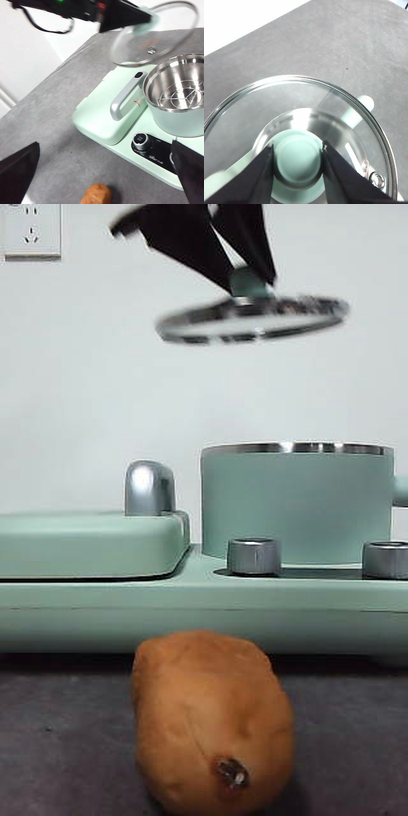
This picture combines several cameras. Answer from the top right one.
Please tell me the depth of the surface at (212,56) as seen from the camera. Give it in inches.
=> 20.3 in
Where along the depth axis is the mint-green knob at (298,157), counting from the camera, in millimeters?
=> 108 mm
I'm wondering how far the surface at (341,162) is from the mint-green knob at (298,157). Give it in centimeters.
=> 2.6 cm
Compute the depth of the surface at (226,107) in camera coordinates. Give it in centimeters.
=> 15.8 cm
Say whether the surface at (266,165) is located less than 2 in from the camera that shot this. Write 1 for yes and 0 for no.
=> 0
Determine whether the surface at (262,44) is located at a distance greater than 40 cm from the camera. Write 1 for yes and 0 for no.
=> 1
